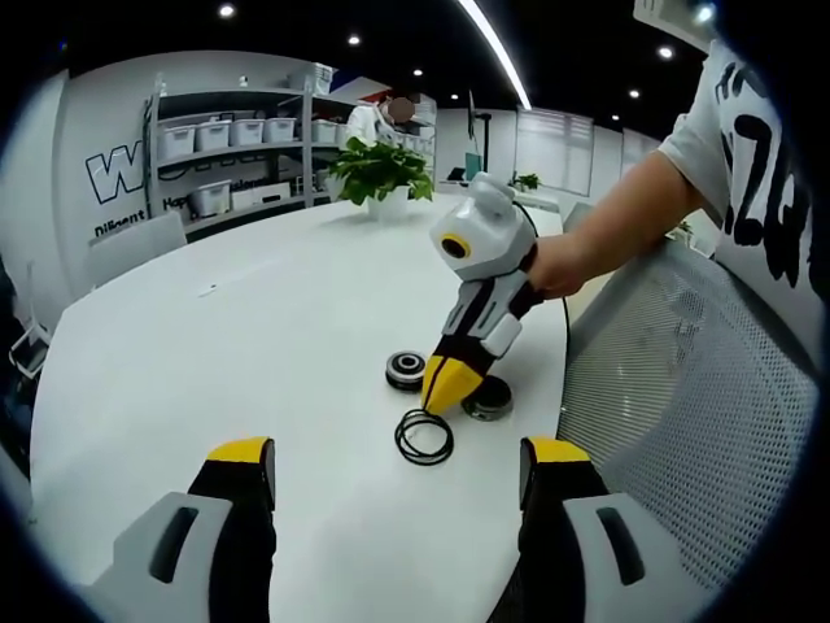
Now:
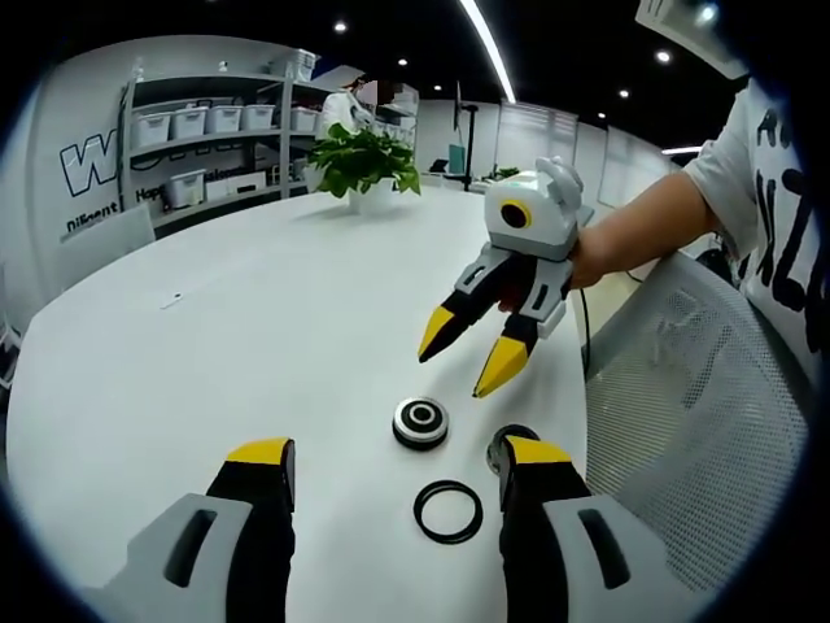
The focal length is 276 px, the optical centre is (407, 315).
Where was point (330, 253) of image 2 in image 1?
[348, 253]
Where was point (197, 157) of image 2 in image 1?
[223, 168]
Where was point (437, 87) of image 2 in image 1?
[454, 96]
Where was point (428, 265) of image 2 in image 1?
[435, 261]
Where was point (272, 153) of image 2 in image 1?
[296, 164]
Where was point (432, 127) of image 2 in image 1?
[450, 136]
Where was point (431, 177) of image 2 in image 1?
[448, 185]
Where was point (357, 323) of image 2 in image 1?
[367, 304]
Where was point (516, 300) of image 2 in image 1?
moved
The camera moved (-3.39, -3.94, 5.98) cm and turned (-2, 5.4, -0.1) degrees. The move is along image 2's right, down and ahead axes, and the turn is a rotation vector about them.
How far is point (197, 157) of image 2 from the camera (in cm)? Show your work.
In image 1: (223, 168)
Lens distortion: too large to triangulate
Depth ≈ 163.3 cm
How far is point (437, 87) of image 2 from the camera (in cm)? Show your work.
In image 1: (454, 96)
Lens distortion: too large to triangulate
Depth ≈ 397.9 cm
